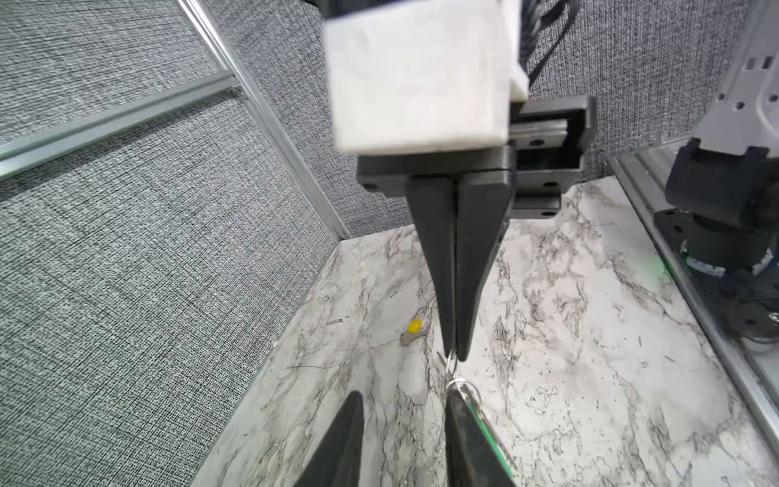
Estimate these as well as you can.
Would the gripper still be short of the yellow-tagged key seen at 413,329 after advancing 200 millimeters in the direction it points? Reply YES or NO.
YES

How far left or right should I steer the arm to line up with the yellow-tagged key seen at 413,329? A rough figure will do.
right 26 millimeters

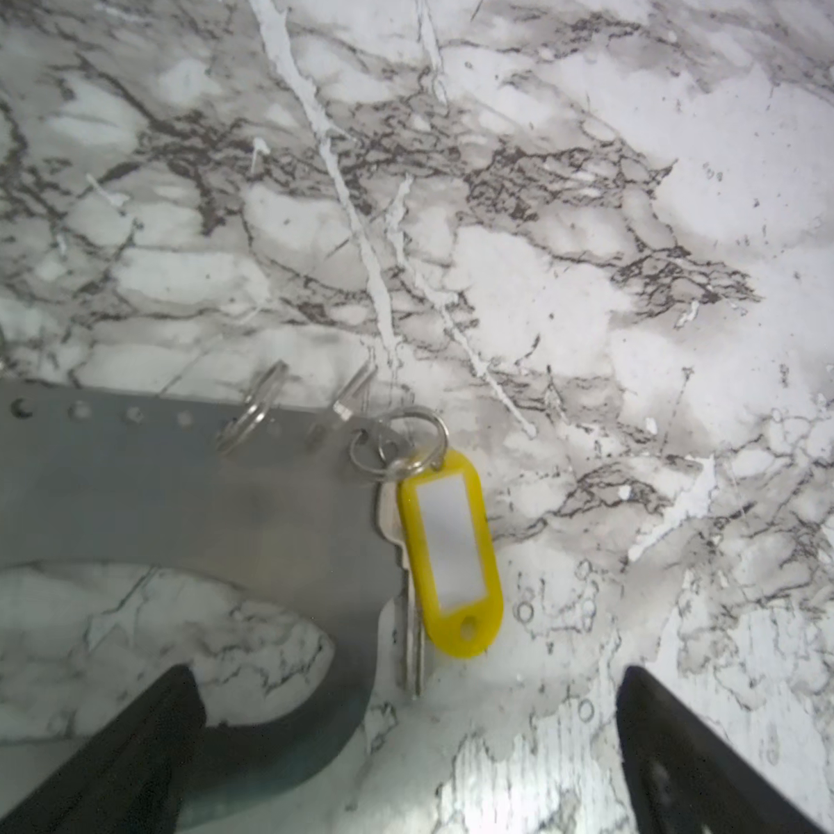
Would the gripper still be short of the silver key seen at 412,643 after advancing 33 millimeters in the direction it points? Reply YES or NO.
NO

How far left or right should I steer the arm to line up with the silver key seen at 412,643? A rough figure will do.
right 4 millimeters

